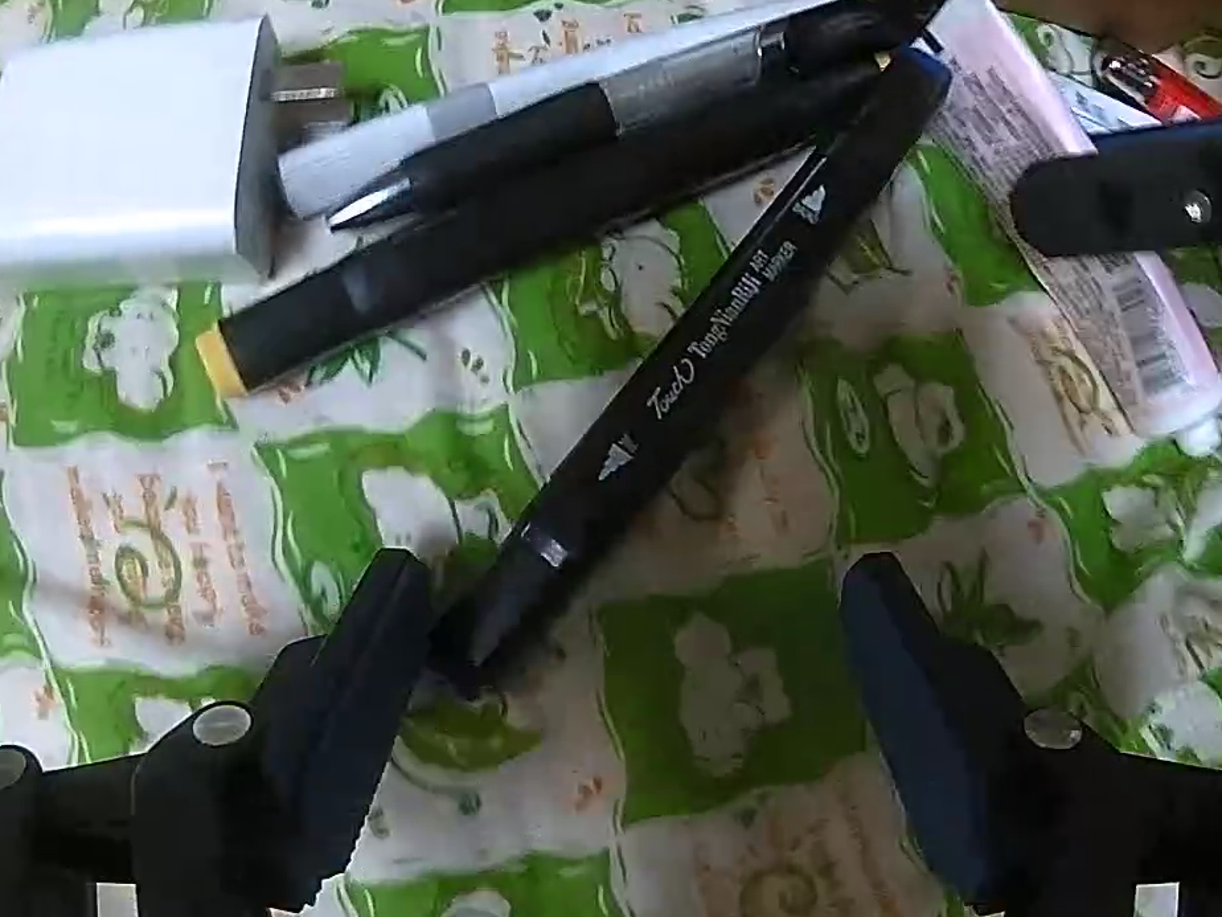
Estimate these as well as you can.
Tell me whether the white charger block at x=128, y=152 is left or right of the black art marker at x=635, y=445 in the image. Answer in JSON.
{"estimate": "left"}
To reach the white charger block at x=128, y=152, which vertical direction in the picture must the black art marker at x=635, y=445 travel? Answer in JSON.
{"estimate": "up"}
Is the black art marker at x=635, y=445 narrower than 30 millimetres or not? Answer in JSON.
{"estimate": true}
